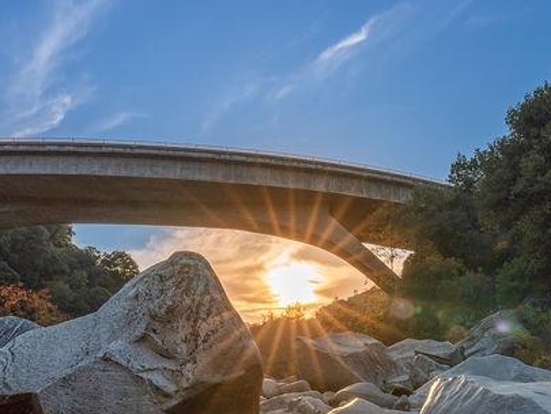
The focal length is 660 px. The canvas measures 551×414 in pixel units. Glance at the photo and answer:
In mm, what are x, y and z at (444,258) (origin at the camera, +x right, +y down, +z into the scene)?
(6631, 2001, 25304)

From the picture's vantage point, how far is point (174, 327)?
725cm

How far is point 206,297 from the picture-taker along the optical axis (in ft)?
24.7

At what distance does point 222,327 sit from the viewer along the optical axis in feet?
24.6

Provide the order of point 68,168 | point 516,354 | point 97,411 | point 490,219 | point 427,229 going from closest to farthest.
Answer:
point 97,411, point 516,354, point 490,219, point 427,229, point 68,168

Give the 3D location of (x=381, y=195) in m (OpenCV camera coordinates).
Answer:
(5.69, -0.54, 35.01)

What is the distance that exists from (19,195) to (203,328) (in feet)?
108

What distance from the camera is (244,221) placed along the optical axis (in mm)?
40315

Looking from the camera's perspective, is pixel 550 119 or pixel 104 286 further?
pixel 104 286

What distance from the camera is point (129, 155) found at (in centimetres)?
3482

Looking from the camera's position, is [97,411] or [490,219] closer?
[97,411]

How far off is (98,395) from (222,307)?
5.25 feet

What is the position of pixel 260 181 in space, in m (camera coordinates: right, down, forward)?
(-0.61, -1.15, 35.14)

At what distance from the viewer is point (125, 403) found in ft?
23.0

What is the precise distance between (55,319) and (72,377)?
1244 inches

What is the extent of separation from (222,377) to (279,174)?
28.1 metres

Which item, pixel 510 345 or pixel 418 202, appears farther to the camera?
pixel 418 202

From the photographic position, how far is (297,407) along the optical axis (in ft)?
32.2

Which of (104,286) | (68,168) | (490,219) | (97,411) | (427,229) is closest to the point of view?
(97,411)

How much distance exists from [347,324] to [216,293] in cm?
1463

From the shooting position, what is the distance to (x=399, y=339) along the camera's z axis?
20.4m

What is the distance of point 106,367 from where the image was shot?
6.95 metres

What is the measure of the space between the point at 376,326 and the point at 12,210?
2424 cm
